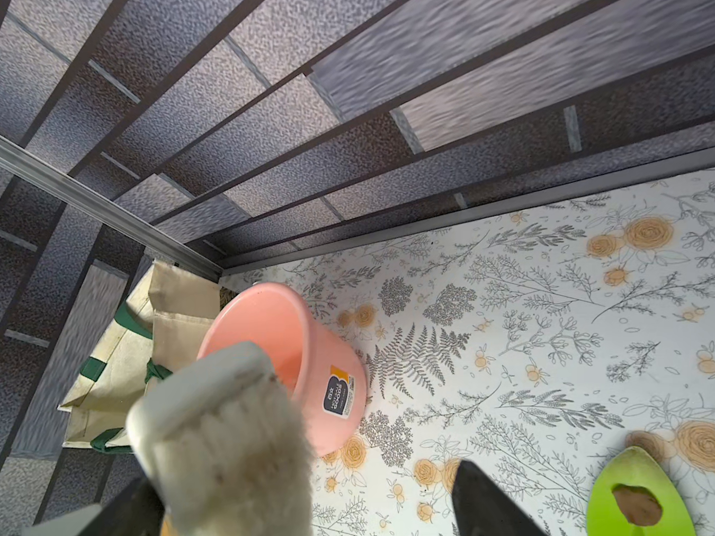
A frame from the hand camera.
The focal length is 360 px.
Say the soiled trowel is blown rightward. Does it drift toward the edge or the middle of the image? the edge
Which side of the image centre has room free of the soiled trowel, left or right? left
